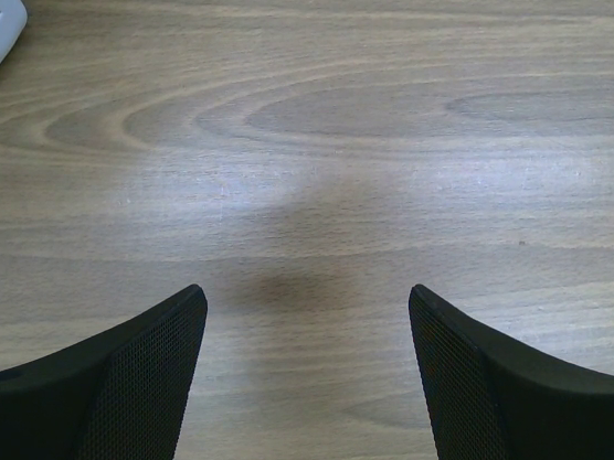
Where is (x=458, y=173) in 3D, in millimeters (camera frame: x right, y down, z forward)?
(74, -27, 207)

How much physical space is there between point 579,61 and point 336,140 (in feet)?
0.409

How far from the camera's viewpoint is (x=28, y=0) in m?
0.201

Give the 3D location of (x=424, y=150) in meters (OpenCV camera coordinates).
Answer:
(0.057, -0.038, 0.206)

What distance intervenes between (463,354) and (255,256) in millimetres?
130

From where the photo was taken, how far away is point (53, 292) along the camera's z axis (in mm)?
208

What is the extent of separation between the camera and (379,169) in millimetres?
207

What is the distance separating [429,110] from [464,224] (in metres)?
0.057

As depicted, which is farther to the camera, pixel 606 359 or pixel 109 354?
pixel 606 359

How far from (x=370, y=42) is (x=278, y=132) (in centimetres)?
6.1

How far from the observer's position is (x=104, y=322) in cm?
20.9

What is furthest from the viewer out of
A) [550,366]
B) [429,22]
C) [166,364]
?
[429,22]

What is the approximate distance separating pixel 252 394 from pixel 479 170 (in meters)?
0.156

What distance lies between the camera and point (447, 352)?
10.4cm

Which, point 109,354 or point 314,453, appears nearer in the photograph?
point 109,354

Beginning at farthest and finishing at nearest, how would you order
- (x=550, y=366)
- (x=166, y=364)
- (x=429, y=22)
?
(x=429, y=22) > (x=166, y=364) > (x=550, y=366)

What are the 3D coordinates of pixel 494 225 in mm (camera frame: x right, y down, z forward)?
(92, -2, 208)

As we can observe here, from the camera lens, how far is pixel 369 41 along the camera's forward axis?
0.668ft

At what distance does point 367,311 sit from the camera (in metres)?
0.210

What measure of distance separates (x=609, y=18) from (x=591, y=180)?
78mm

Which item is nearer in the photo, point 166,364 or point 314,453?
point 166,364

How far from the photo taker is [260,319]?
8.26 inches

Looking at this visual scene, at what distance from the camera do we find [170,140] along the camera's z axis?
205 millimetres
